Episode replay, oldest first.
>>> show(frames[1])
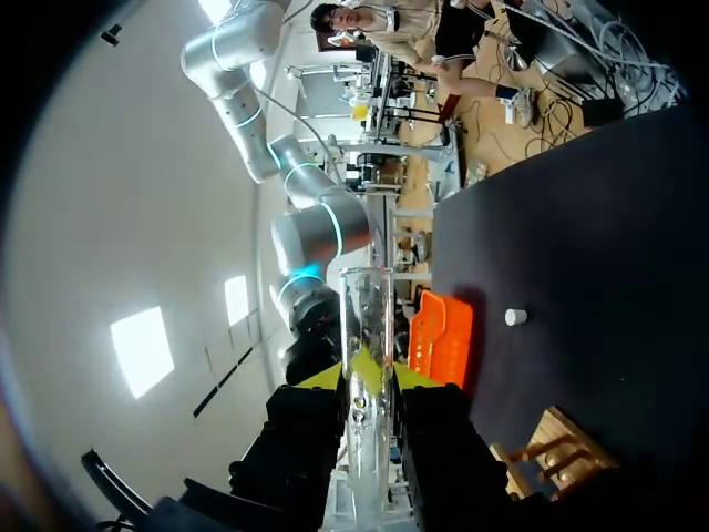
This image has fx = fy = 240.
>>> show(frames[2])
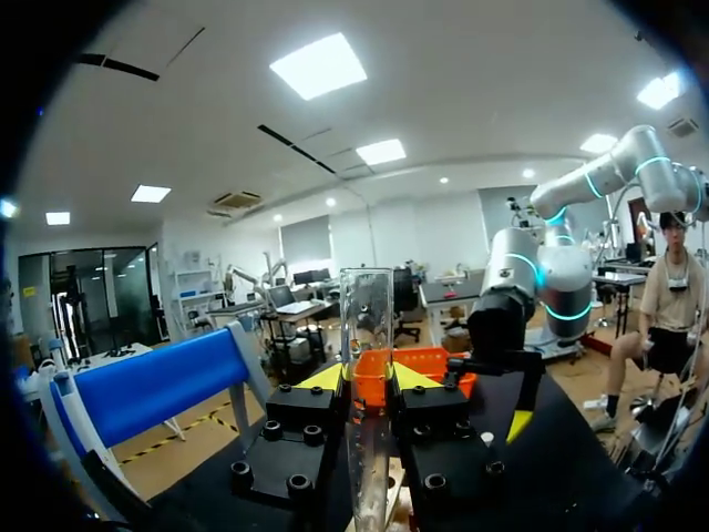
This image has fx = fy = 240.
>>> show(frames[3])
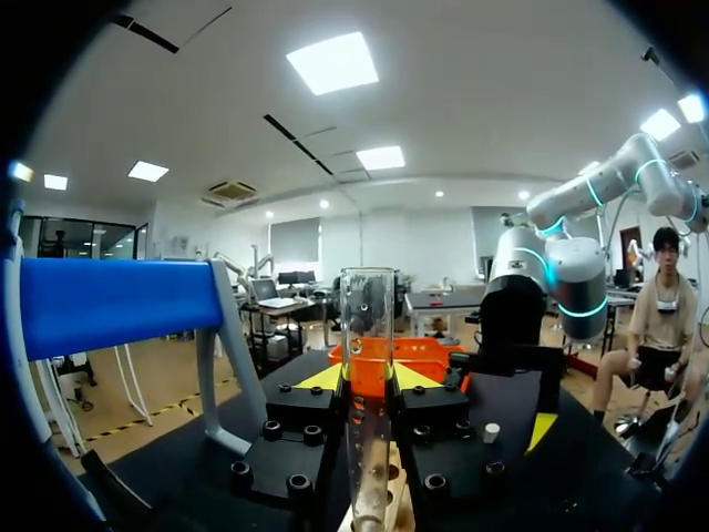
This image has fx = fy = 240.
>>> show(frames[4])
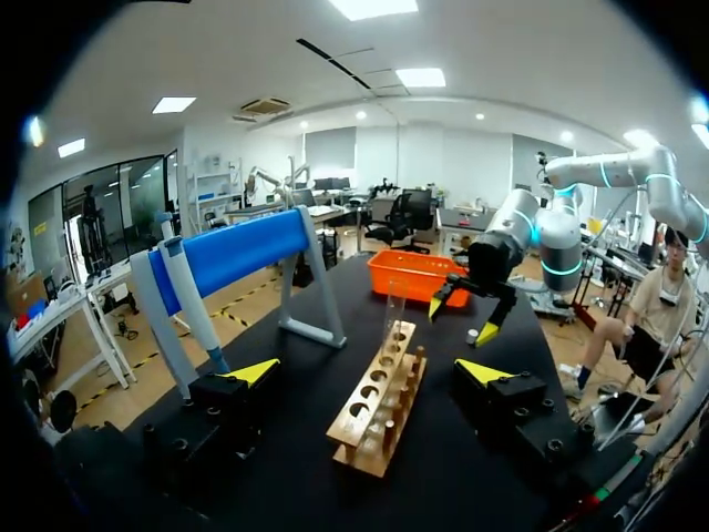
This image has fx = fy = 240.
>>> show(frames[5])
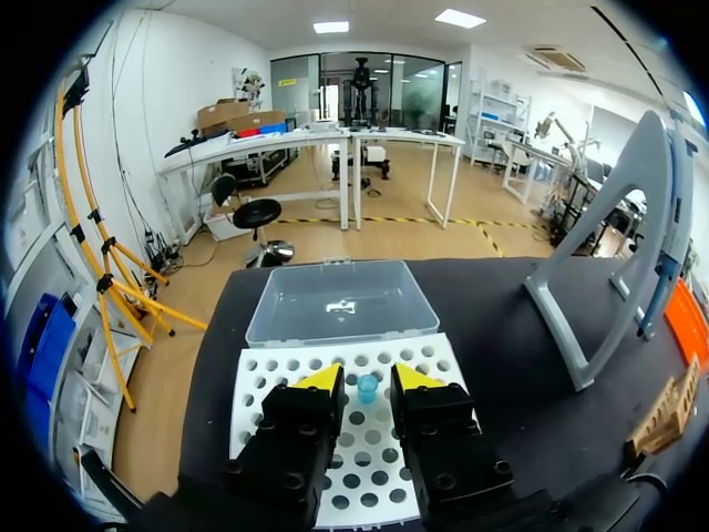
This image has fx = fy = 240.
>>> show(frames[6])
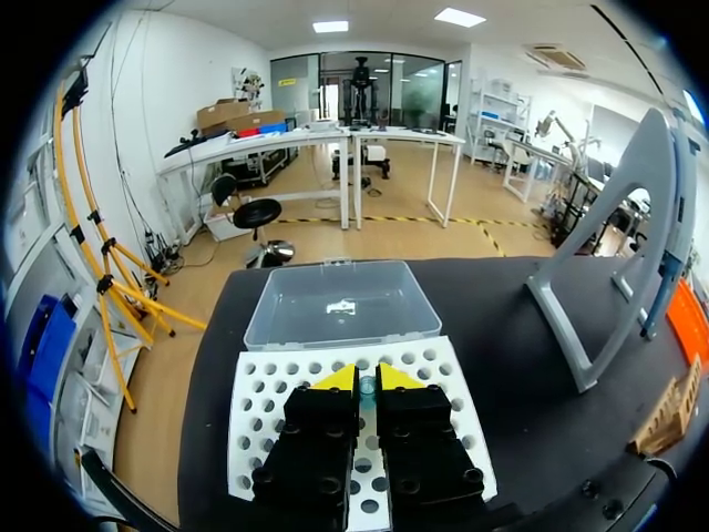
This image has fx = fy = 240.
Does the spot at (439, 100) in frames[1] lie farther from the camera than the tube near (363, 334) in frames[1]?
Yes

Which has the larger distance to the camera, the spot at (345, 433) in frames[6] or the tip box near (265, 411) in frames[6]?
The tip box near (265, 411) in frames[6] is further.

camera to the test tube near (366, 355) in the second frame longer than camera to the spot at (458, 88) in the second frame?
No

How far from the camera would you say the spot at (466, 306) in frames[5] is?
The camera is 0.24 m from the spot at (466, 306) in frames[5].

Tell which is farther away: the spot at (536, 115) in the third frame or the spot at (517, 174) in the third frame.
The spot at (517, 174) in the third frame is deeper.

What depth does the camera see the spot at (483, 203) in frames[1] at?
Maybe 0.37 m.

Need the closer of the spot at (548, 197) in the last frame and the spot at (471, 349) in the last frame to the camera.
The nearer one is the spot at (471, 349) in the last frame.

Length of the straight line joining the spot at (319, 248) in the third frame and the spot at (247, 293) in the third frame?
Close to 3.20 m.

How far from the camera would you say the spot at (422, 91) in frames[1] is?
Depth: 2.59 m.

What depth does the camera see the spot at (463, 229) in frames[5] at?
1.85 m.

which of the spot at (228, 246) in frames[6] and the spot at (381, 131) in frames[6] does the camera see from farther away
The spot at (228, 246) in frames[6] sits farther back.

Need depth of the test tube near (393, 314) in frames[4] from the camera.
Its depth is about 0.27 m.

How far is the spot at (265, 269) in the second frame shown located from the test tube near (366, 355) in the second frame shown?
Straight line: 6.13 m.

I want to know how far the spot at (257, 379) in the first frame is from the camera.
Depth: 3.33 m.

